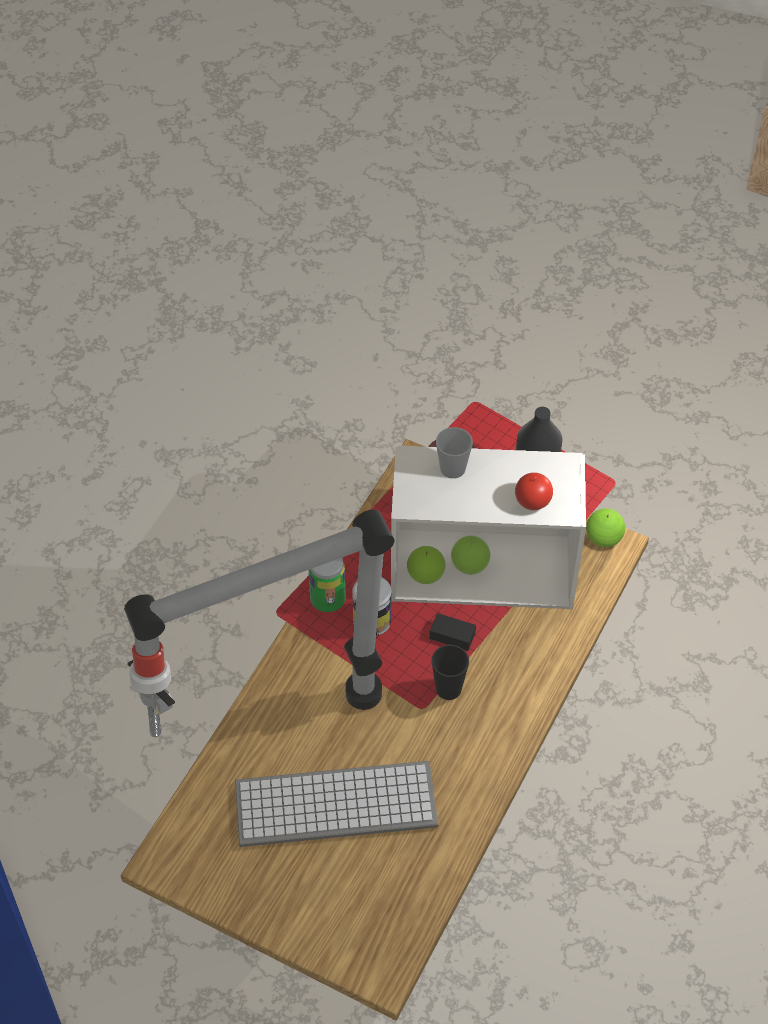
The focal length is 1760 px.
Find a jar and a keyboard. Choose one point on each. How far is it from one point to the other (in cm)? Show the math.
Jar: pixel (328, 586), depth: about 335.3 cm
Keyboard: pixel (335, 803), depth: about 317.6 cm
Difference in the image plane: about 38.5 cm
Depth difference = 335.3 - 317.6 = 17.7 cm
Total distance = sqrt(difference in the image plane^2 + depth difference^2) = sqrt(38.5^2 + 17.7^2) = 42.4 cm
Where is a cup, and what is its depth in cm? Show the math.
Location: (453, 451)
Edge pixels: (454, 427), (454, 478)
Span in the image = 478 - 427 = 51 px
True span: about 9.5 cm
Distance = focal length * true span / span in the image = 1760 * 9.5 / 51 = 327.8 cm
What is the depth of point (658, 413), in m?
4.708
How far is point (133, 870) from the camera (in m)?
3.114
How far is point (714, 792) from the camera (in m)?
4.046
